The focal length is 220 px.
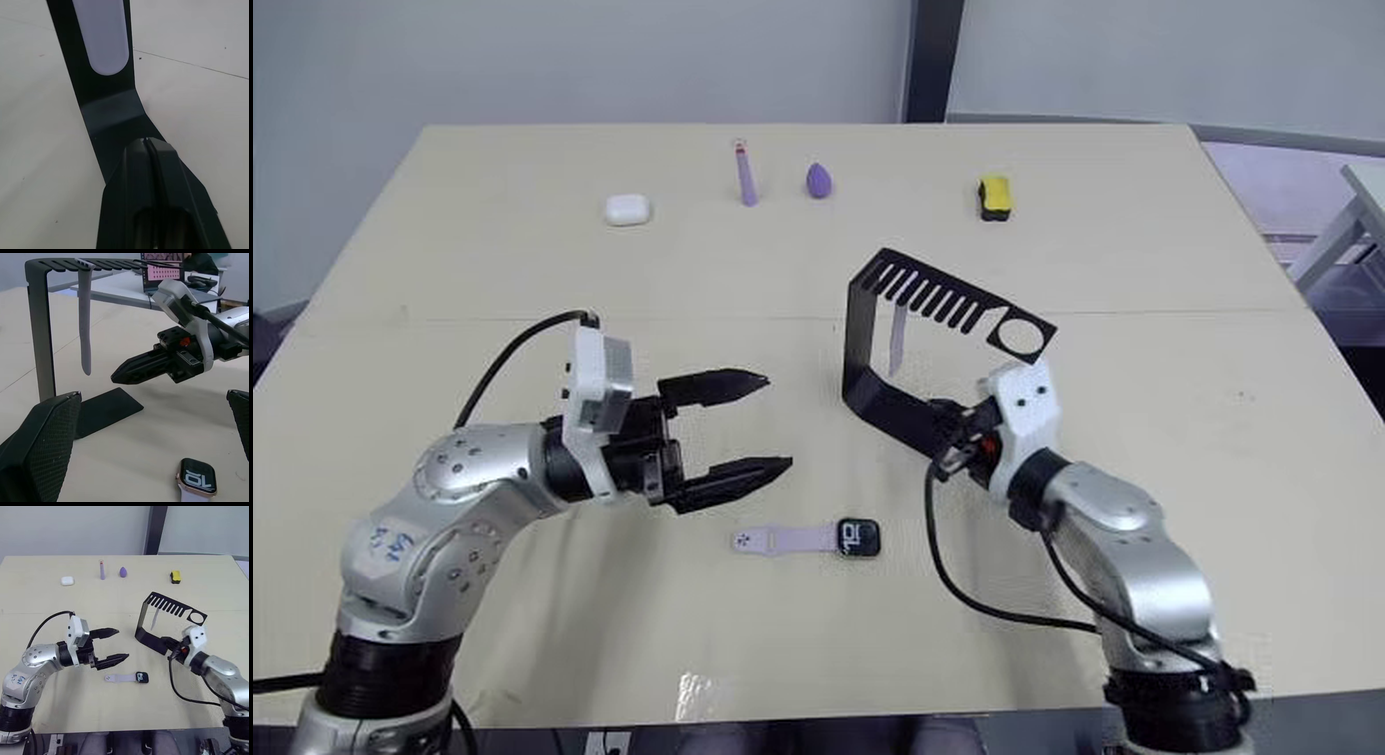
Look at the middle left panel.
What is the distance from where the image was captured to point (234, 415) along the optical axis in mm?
94

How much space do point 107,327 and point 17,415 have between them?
344 millimetres

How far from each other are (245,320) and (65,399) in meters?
0.256

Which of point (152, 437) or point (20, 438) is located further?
point (152, 437)

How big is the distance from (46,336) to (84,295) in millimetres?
47

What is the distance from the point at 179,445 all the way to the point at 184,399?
90mm

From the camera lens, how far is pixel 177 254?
1.055 metres

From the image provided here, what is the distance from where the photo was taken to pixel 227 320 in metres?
0.263

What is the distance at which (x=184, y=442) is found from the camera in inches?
10.01

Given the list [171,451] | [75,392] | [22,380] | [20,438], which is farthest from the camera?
[22,380]

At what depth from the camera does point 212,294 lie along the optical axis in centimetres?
112.2

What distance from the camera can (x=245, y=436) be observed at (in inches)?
3.35

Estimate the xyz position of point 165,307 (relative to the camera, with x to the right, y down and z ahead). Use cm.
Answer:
(4.4, -7.7, 23.7)

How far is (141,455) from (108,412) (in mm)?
72

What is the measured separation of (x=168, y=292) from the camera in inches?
8.92

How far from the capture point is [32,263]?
15.8 cm

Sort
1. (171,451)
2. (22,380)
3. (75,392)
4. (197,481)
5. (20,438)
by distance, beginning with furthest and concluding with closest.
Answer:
1. (22,380)
2. (171,451)
3. (197,481)
4. (75,392)
5. (20,438)

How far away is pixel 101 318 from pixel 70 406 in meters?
0.567

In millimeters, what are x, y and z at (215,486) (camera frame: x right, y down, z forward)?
(80, 96, 188)

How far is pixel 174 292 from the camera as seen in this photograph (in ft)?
0.730

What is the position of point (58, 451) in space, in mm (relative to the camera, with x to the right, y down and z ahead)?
(-23, 25, 76)

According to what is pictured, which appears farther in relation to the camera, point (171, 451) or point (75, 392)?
point (171, 451)

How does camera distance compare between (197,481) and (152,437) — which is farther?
(152,437)
